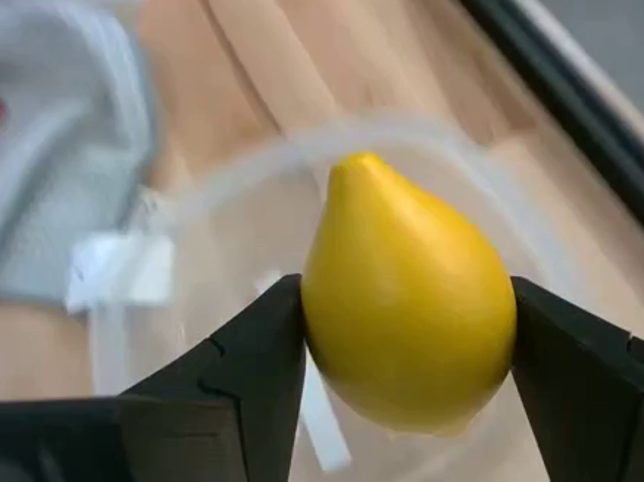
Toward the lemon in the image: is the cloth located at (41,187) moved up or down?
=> down
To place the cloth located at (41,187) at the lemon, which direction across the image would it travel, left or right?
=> right
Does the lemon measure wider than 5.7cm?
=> Nope
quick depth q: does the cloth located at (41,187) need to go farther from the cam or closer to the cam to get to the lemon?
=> closer
